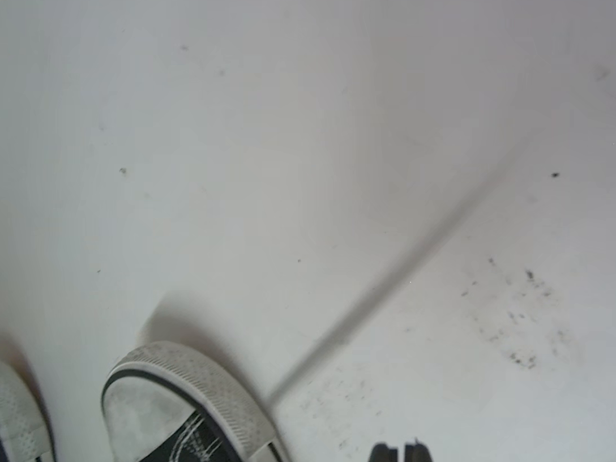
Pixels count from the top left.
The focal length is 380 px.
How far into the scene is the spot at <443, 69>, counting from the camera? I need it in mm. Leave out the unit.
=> 173
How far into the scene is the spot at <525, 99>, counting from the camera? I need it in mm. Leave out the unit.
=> 152
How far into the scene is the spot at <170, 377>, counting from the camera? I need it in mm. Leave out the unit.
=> 228
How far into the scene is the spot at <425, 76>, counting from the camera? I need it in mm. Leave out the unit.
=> 178
